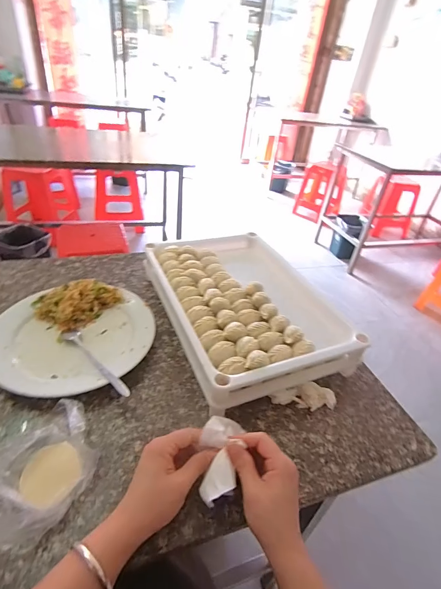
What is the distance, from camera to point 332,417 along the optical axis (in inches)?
18.81

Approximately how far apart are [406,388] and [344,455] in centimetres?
144.1

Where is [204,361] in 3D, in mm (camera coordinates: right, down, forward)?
(-21, 88, 435)

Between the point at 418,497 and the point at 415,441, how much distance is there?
1051 mm

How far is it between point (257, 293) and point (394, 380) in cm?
145.7

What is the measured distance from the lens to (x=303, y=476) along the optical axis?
0.404 metres

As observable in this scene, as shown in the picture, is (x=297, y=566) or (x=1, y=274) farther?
(x=1, y=274)

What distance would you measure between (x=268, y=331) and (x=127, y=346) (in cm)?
22.5

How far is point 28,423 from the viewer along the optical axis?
1.385ft

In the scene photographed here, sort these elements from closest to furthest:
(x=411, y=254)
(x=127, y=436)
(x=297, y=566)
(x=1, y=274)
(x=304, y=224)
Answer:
(x=297, y=566)
(x=127, y=436)
(x=1, y=274)
(x=411, y=254)
(x=304, y=224)

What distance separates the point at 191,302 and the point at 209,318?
47 mm

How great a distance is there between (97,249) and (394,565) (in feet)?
5.073

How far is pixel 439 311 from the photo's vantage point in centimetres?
185.0

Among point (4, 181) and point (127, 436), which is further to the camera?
point (4, 181)

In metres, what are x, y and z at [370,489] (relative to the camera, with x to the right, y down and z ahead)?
(0.571, 0.741, 1.256)

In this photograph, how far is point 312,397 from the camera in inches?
18.74

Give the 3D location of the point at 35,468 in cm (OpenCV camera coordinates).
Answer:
(-20.7, 19.4, 36.9)

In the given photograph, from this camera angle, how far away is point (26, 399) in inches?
17.70

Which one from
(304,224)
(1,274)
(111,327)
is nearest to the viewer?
(111,327)

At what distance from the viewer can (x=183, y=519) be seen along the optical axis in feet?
1.179

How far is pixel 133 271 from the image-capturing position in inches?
28.40

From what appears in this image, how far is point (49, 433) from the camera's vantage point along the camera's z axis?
15.60 inches

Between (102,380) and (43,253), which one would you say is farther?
(43,253)
